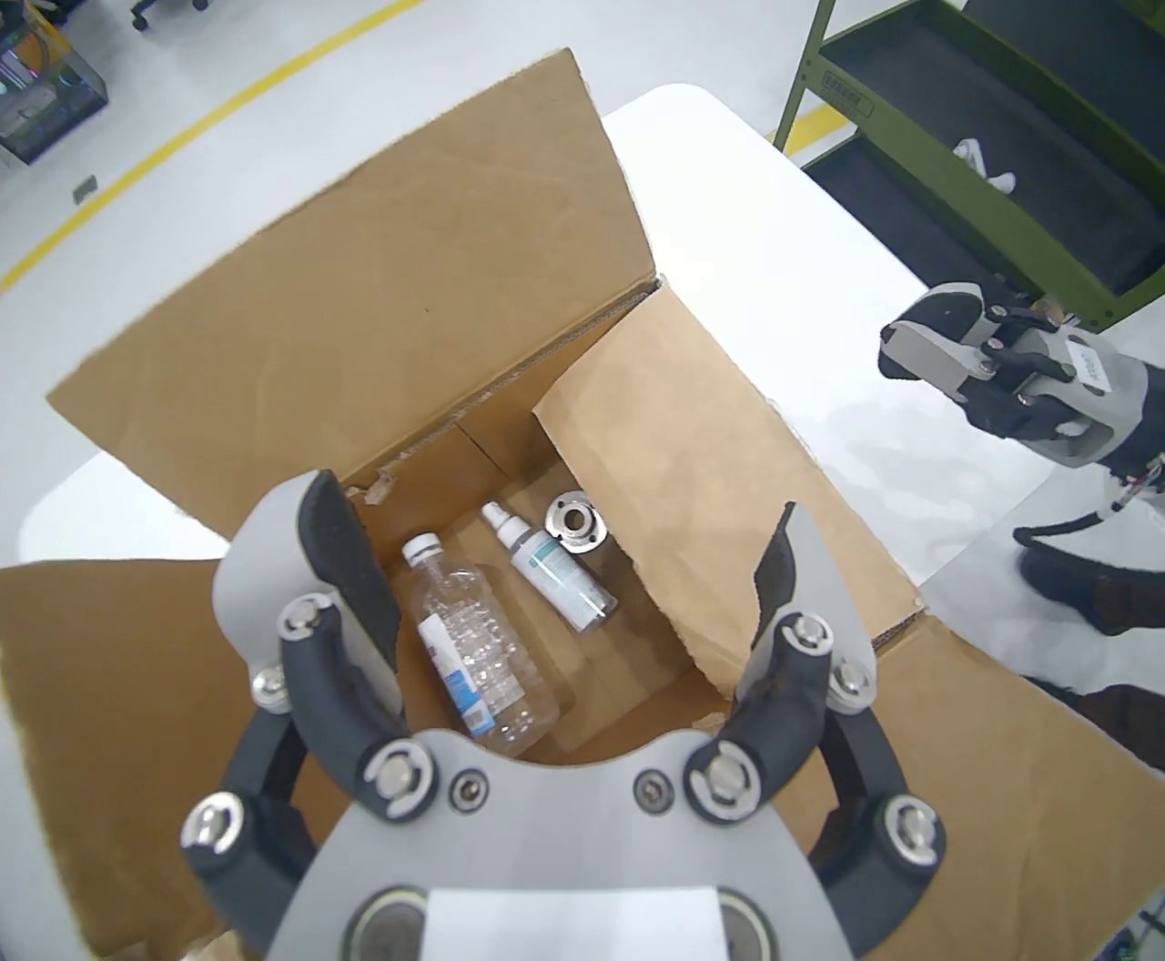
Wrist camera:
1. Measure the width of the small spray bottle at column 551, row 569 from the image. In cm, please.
Maybe 4.0 centimetres.
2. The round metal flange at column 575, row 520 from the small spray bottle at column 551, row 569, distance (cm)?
They're about 5.8 centimetres apart.
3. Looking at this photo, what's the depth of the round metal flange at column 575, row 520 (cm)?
About 39.5 centimetres.
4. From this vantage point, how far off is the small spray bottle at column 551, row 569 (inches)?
That's 14.0 inches.
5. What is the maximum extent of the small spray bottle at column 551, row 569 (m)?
Somewhere around 0.146 metres.
